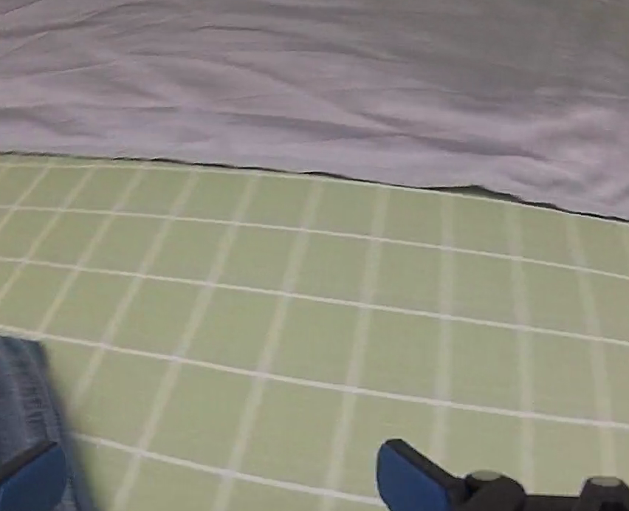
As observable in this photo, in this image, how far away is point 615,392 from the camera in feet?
0.717

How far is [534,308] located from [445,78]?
148 millimetres

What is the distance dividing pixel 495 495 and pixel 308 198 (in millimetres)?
246

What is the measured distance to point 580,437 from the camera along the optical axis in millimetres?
203

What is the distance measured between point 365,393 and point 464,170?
0.537ft

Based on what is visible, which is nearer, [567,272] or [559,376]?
[559,376]

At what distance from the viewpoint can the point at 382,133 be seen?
0.333m

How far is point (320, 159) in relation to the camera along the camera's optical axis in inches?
13.13

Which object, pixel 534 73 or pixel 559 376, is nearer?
pixel 559 376

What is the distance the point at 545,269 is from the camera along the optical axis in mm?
274

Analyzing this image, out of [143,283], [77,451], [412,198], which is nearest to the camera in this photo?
[77,451]

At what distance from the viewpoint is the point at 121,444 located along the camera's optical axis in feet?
0.663

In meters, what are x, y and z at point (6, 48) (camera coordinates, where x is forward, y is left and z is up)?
(0.360, 0.232, 0.170)

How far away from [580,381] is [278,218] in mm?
177

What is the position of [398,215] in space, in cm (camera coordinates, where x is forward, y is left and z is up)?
(30.4, -4.7, 2.2)

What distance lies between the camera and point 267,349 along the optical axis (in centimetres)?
23.8

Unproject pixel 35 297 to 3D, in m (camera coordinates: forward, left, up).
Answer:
(0.262, 0.145, -0.020)

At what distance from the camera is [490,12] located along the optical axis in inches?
11.17

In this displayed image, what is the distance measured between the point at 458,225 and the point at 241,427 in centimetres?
16.4

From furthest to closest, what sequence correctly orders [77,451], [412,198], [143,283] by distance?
[412,198]
[143,283]
[77,451]

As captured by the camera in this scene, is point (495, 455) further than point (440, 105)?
No

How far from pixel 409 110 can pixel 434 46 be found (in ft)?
0.143

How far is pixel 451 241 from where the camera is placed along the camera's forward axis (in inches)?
11.35
